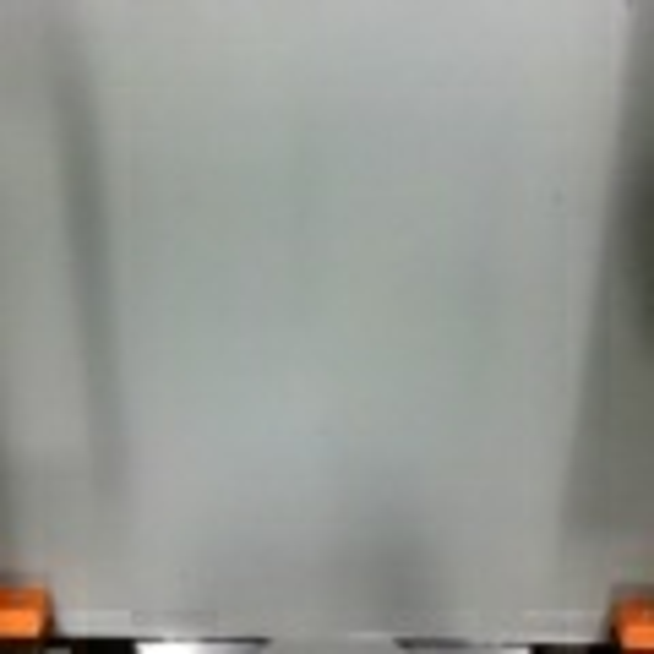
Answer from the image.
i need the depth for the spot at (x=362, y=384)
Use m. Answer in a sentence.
In camera coordinates, the spot at (x=362, y=384) has a depth of 0.343 meters.

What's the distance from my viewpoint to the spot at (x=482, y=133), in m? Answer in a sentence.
The depth of the spot at (x=482, y=133) is 0.303 meters.

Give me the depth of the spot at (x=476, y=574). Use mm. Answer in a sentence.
The estimated depth of the spot at (x=476, y=574) from the camera is 375 millimeters.

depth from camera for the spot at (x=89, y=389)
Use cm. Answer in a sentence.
The z-distance from the camera to the spot at (x=89, y=389) is 34.3 centimeters.

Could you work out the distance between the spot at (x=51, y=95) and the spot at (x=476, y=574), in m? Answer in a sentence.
The distance of the spot at (x=51, y=95) from the spot at (x=476, y=574) is about 0.264 meters.

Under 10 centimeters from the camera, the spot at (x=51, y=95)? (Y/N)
N.

